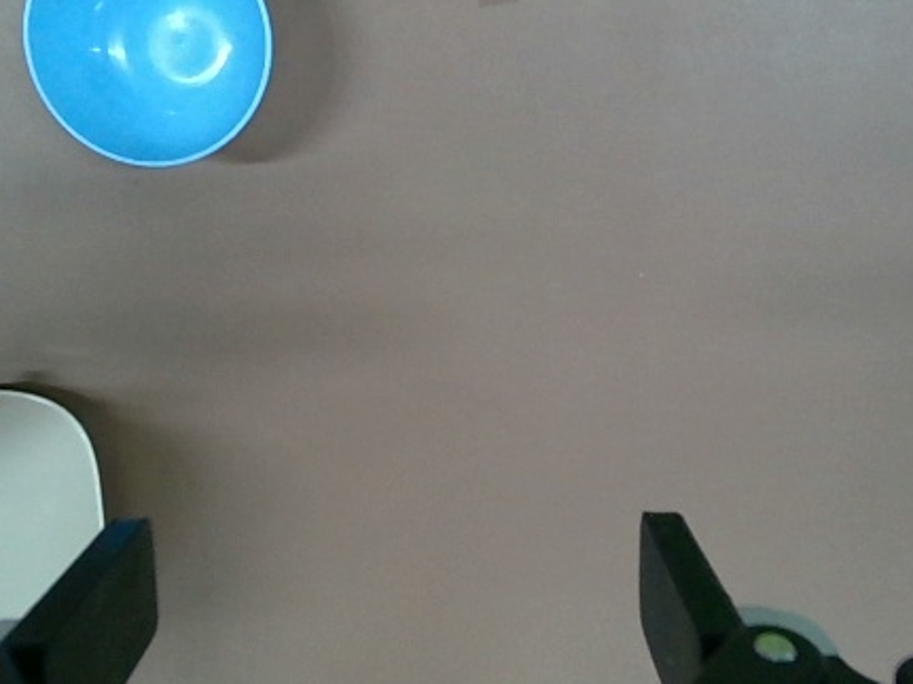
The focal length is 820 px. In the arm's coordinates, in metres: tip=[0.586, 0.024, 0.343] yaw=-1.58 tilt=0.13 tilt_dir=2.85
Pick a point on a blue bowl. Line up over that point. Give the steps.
Blue bowl: pixel (147, 30)
Spot straight below the gripper: (457, 203)
Error right in the picture ≈ -0.178 m
Error up in the picture ≈ 0.107 m
Picture right, in the arm's axes = (cos(yaw), sin(yaw)) = (cos(-1.58), sin(-1.58)) = (-0.009, -1.000)
Picture up, in the arm's axes = (-sin(yaw), cos(yaw)) = (1.000, -0.009)
Move = error right × picture right + error up × picture up = -0.178 × (-0.009, -1.000) + 0.107 × (1.000, -0.009) = (0.109, 0.177) m
Goal = tip + move = (0.586, 0.024) + (0.109, 0.177) = (0.695, 0.201) m
Distance to move = √(0.109² + 0.177²) = 0.208 m
Lined up before the move (within 0.02 m)? 0.208 ≥ 0.02, so no
